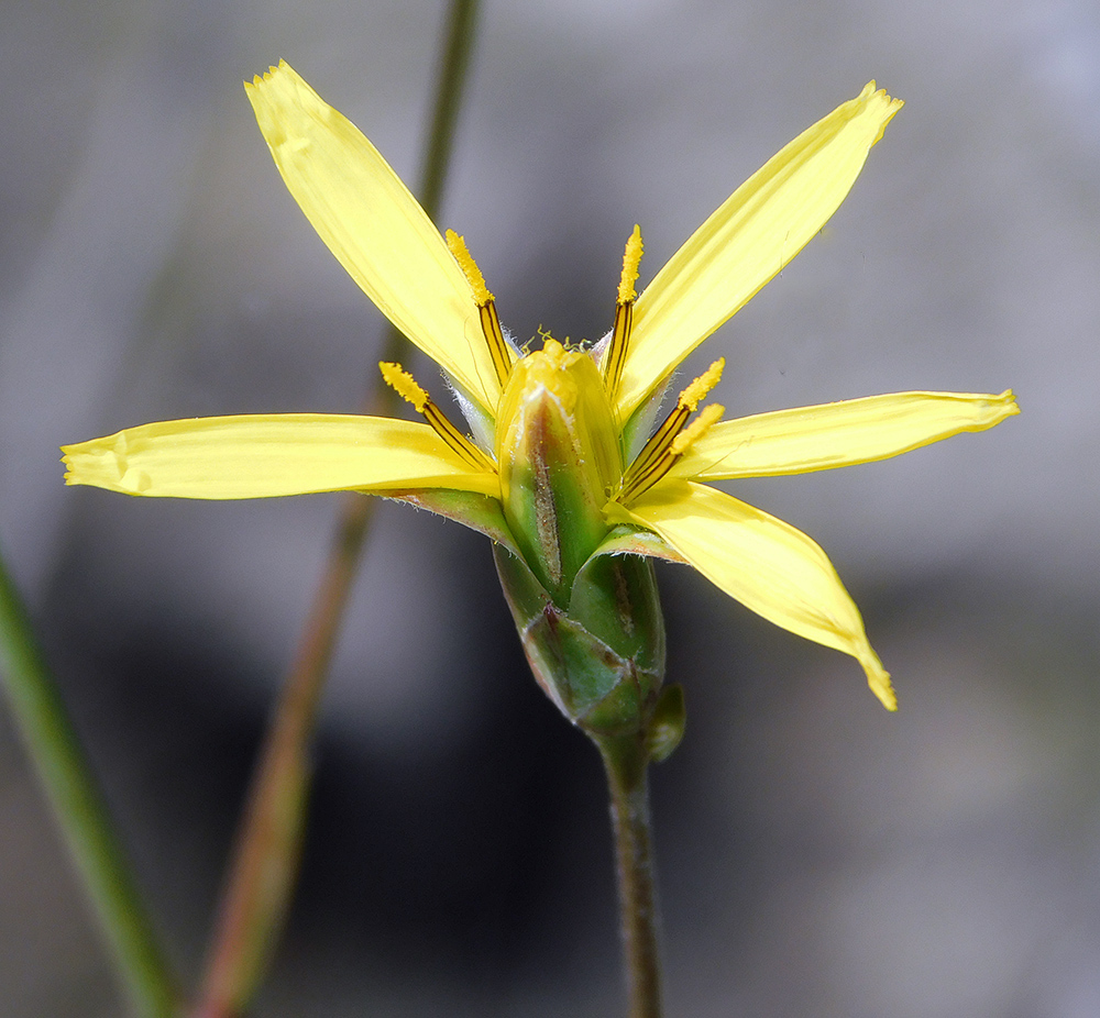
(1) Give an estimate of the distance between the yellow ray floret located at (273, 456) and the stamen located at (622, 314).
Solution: 1cm
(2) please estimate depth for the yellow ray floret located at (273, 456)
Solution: 4cm
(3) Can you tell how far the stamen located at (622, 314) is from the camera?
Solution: 4cm
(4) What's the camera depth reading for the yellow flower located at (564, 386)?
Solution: 4cm
